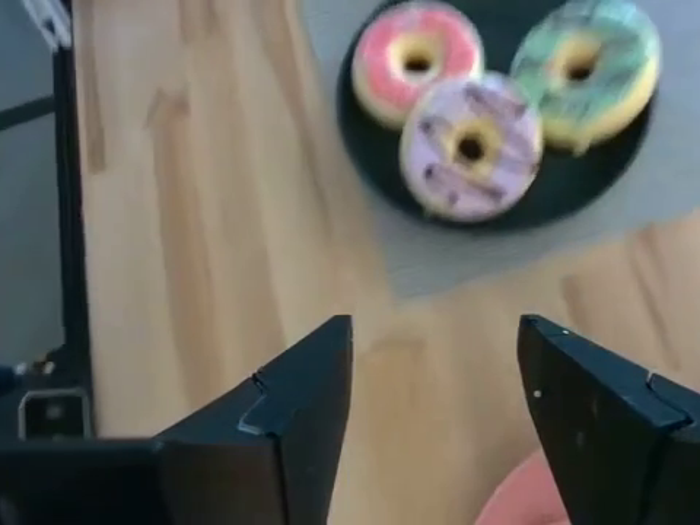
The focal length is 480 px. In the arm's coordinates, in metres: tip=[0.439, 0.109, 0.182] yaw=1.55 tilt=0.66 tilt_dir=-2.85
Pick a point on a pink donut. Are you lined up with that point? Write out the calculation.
Pink donut: pixel (420, 50)
Spot straight below the gripper: (489, 374)
Gap right in the picture ≈ -0.032 m
Gap up in the picture ≈ 0.197 m
Picture right, in the arm's axes = (cos(yaw), sin(yaw)) = (cos(1.55), sin(1.55)) = (0.021, 1.000)
Picture up, in the arm's axes = (-sin(yaw), cos(yaw)) = (-1.000, 0.021)
Move = gap right · picture right + gap up · picture up = -0.032 · (0.021, 1.000) + 0.197 · (-1.000, 0.021) = (-0.198, -0.028) m
Goal = tip + move = (0.439, 0.109) + (-0.198, -0.028) = (0.241, 0.081) m
Distance to move = √((-0.198)² + (-0.028)²) = 0.200 m
Lined up (within 0.02 m)? 0.200 ≥ 0.02, so no
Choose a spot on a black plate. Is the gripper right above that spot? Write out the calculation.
Black plate: pixel (575, 177)
Spot straight below the gripper: (489, 374)
Gap right in the picture ≈ 0.058 m
Gap up in the picture ≈ 0.119 m
Picture right, in the arm's axes = (cos(yaw), sin(yaw)) = (cos(1.55), sin(1.55)) = (0.021, 1.000)
Picture up, in the arm's axes = (-sin(yaw), cos(yaw)) = (-1.000, 0.021)
Move = gap right · picture right + gap up · picture up = 0.058 · (0.021, 1.000) + 0.119 · (-1.000, 0.021) = (-0.118, 0.060) m
Goal = tip + move = (0.439, 0.109) + (-0.118, 0.060) = (0.321, 0.169) m
Distance to move = √((-0.118)² + 0.060²) = 0.132 m
Lined up (within 0.02 m)? 0.132 ≥ 0.02, so no
